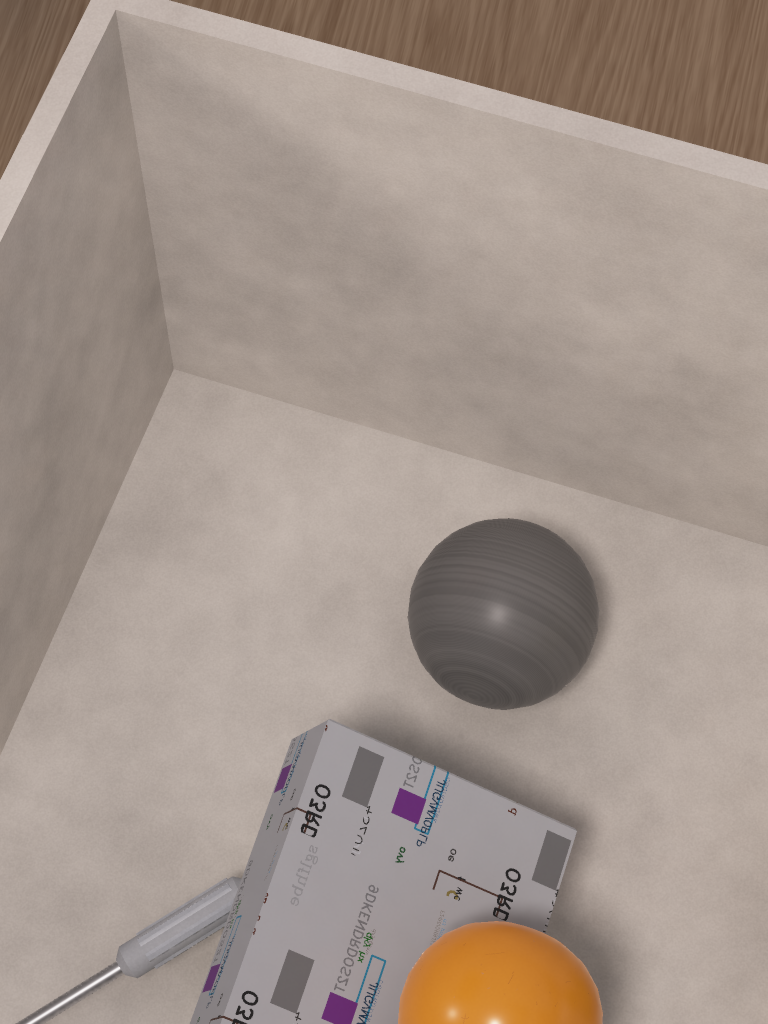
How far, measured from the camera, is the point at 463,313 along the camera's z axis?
2.998ft

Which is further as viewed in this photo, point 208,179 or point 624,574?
point 624,574

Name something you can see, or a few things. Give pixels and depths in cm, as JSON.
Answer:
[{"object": "ball", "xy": [503, 613], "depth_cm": 90.1}]

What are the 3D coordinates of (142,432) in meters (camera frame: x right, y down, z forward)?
(-0.091, -0.030, 1.004)

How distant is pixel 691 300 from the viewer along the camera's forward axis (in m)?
0.86

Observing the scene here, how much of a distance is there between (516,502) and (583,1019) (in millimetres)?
257

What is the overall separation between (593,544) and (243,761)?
0.15 m

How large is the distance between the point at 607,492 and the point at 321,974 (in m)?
0.25

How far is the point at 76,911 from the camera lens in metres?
0.92

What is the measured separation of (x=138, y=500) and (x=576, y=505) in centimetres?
16.3

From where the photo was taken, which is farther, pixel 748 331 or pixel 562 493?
pixel 562 493

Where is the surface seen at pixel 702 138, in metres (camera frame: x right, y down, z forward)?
(0.128, -0.150, 1.071)

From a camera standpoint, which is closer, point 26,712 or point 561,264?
point 561,264

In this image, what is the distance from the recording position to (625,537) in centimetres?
98.4

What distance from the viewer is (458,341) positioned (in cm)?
93.1

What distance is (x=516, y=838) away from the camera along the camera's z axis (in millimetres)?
855

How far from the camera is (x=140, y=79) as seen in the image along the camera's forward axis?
0.86 metres

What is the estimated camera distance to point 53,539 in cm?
93.2
